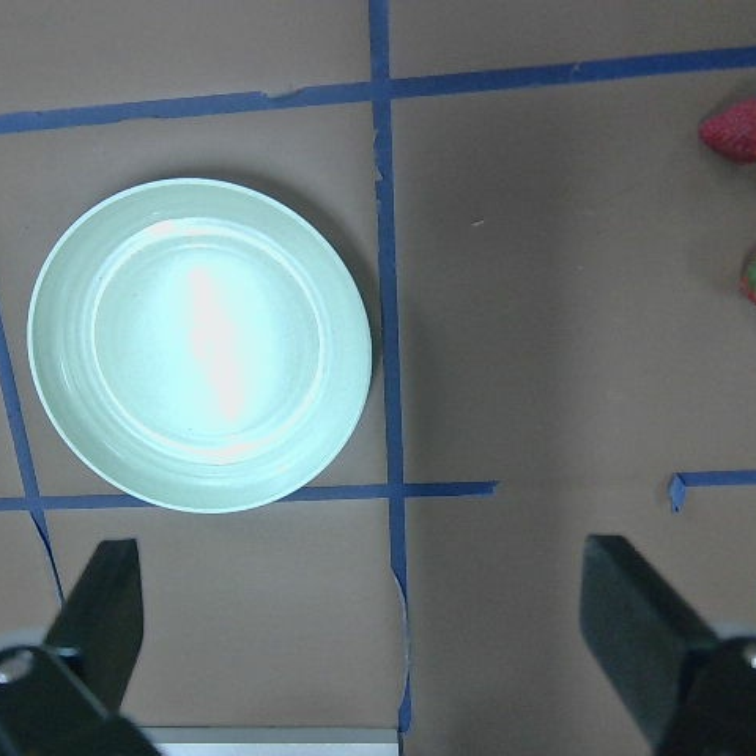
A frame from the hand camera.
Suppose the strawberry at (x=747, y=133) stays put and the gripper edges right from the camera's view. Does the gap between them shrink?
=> yes
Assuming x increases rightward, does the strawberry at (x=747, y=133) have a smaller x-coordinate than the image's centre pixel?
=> no
